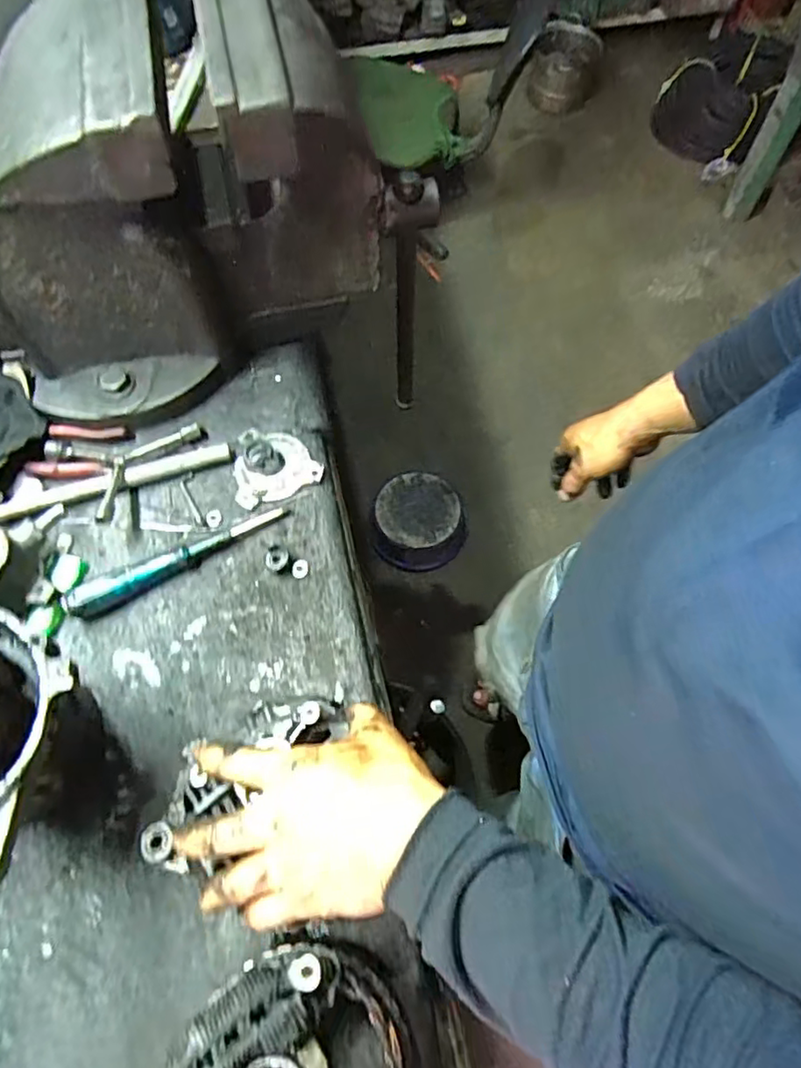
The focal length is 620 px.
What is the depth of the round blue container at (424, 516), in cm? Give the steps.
Edge pixels: (418, 471), (418, 573)
Real size parallel to the image plane: about 23.0 cm
Apparent size = 573 - 471 = 102 px
Distance from the camera = focal length * real size / apparent size = 620 * 23.0 / 102 = 139.8 cm
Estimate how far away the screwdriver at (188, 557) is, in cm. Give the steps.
Edge pixels: (66, 613), (290, 510)
Real size parallel to the image plane: about 21.2 cm
Apparent size = sqrt((290 - 66)^2 + (613 - 510)^2) = 247 px
Distance from the camera = focal length * real size / apparent size = 620 * 21.2 / 247 = 53.2 cm
